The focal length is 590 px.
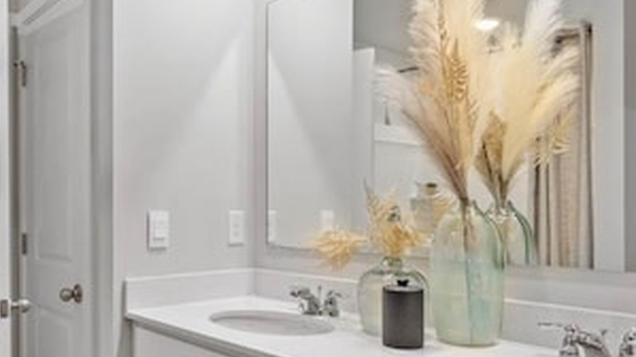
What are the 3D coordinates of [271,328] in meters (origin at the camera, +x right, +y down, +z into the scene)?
(-0.15, 0.48, 1.85)

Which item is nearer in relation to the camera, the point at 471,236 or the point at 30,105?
the point at 471,236

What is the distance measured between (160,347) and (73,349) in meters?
0.54

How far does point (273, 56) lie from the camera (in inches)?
85.7

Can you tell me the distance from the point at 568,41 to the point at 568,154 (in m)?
0.26

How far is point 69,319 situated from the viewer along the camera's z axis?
1983 millimetres

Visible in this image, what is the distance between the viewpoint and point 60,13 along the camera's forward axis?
6.90 ft

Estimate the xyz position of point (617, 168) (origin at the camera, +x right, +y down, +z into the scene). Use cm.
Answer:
(63, -1, 146)

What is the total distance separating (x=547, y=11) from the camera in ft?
5.12

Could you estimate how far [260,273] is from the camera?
2159mm

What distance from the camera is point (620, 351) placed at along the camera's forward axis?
130cm

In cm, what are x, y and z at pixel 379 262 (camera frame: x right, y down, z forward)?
(17, 26, 185)

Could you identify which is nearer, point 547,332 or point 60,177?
point 547,332

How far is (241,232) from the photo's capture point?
7.07 feet

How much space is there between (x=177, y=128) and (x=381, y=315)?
0.94 metres

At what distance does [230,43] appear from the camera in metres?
2.18

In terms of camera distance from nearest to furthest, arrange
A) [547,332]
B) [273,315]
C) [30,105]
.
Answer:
[547,332] → [273,315] → [30,105]

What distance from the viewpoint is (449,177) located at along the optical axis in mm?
1550

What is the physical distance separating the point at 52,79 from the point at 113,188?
682 millimetres

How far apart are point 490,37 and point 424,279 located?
2.06 feet

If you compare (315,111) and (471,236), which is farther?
(315,111)

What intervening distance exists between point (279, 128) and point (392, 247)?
73 cm

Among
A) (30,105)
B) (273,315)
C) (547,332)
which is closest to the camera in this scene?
(547,332)
